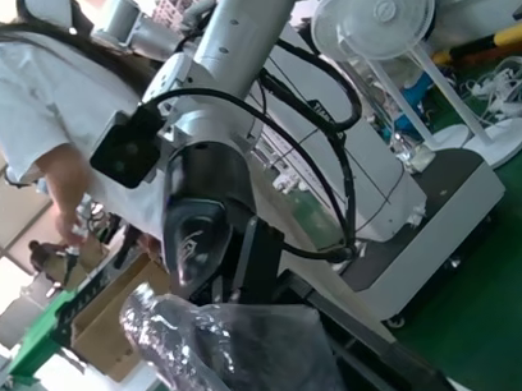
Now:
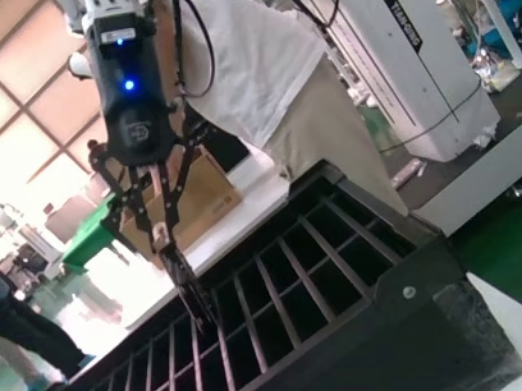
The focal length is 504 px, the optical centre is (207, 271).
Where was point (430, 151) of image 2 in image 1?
[370, 233]
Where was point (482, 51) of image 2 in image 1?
[397, 135]
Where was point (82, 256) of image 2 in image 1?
[30, 365]
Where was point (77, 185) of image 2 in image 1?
[20, 288]
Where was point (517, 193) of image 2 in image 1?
[454, 264]
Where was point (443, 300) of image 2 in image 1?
out of view
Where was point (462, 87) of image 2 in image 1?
[389, 172]
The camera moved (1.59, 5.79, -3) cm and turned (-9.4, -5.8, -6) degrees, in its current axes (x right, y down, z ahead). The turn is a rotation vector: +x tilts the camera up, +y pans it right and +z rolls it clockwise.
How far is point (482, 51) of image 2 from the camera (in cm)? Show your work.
Same point in image 1: (397, 135)
Lens distortion: small
With the camera's turn undone = (397, 135) rotated by (9.4, 5.8, 6) degrees = (491, 59)
Shift in x = 491 - 482 = 9 px, too small to triangulate
Estimated depth ≈ 235.5 cm
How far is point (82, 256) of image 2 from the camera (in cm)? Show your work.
Same point in image 1: (30, 365)
Lens distortion: small
With the camera's turn undone = (30, 365) rotated by (9.4, 5.8, 6) degrees = (83, 264)
Shift in y = 264 - 256 = 8 px, too small to triangulate
Estimated depth ≈ 297.3 cm
